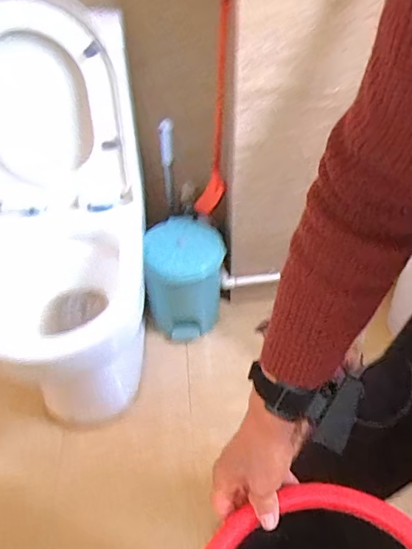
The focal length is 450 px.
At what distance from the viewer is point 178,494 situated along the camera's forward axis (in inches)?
36.37

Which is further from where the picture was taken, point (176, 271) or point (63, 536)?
point (176, 271)

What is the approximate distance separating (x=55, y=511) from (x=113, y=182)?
26.47 inches

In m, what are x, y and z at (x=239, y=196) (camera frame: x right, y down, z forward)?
(0.075, -0.177, 1.029)

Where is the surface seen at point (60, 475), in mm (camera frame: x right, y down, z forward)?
(-303, 420, 934)

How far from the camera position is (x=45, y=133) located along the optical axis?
0.872 metres

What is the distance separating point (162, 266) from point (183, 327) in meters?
0.198

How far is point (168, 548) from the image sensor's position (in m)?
0.861

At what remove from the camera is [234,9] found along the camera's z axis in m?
0.837

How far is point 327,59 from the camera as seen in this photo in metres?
0.851

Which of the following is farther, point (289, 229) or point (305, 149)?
point (289, 229)

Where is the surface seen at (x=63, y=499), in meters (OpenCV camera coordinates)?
(-0.289, 0.454, 0.904)

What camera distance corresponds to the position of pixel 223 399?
3.494 feet

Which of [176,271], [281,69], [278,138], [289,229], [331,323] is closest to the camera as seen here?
[331,323]

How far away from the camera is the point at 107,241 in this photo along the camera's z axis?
95.5cm

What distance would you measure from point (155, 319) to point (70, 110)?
51.2 cm

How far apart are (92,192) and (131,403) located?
48.9 cm

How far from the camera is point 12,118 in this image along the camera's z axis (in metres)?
0.833

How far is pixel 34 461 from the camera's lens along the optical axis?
3.095ft

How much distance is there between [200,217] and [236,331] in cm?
32.2

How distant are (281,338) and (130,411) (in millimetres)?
741

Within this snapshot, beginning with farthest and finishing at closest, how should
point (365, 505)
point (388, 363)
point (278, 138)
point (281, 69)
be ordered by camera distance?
point (278, 138), point (281, 69), point (388, 363), point (365, 505)

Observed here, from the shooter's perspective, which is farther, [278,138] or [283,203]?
[283,203]
